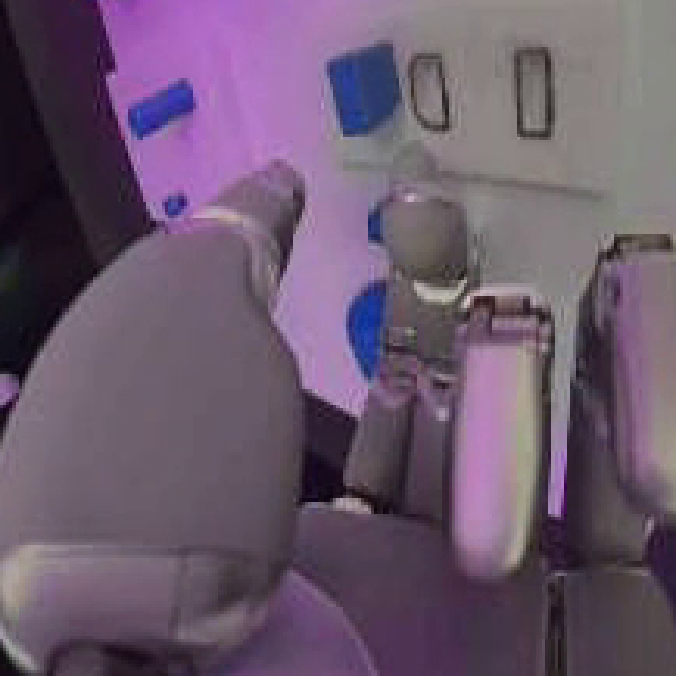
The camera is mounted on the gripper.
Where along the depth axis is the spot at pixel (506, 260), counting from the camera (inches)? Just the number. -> 6.2
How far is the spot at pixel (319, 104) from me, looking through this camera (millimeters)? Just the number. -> 170
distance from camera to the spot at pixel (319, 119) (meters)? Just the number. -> 0.175
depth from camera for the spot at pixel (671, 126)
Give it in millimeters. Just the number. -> 98
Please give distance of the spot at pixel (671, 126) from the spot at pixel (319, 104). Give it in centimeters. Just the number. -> 13.5
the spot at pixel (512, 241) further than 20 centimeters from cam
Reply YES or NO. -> NO
